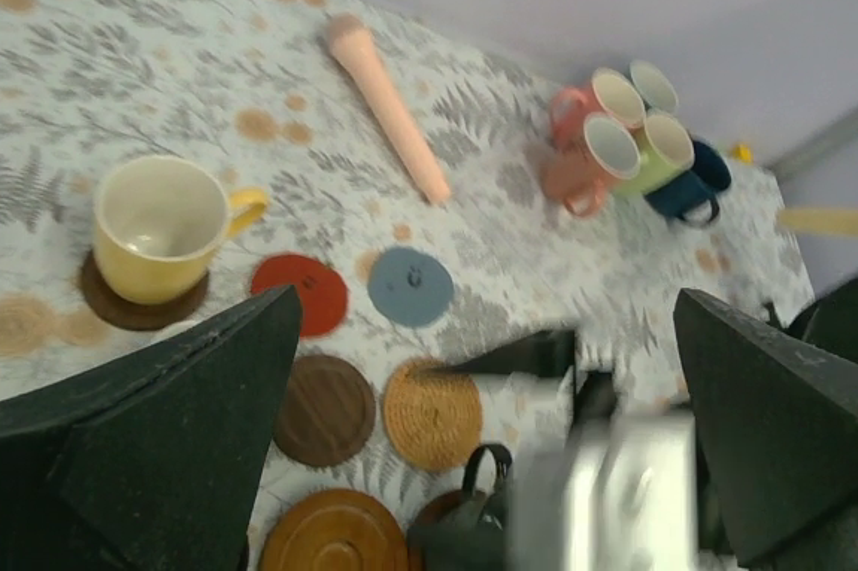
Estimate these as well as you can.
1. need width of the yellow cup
about 100 mm
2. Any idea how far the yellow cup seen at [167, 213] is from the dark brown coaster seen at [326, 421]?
about 202 mm
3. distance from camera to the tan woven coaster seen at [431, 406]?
about 564 mm
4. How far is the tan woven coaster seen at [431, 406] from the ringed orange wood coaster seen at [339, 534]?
about 130 mm
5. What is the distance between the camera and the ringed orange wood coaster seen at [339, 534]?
about 472 mm
